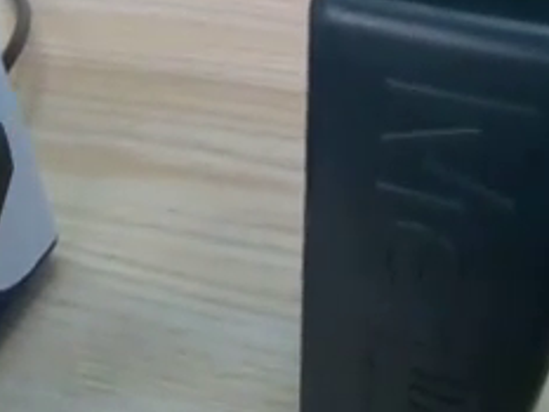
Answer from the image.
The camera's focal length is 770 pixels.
[request] Less than 31 mm between the lens and the surface at (385, 15)?
[reply] no
[request] Please compare the surface at (147, 238) and the surface at (62, 71) and say which is nearer to the camera.
[reply] the surface at (147, 238)
[request] quick q: the surface at (286, 128) farther from cam than the surface at (397, 271)?
[reply] yes
[request] What is the depth value of the surface at (279, 208)?
[reply] 206 mm
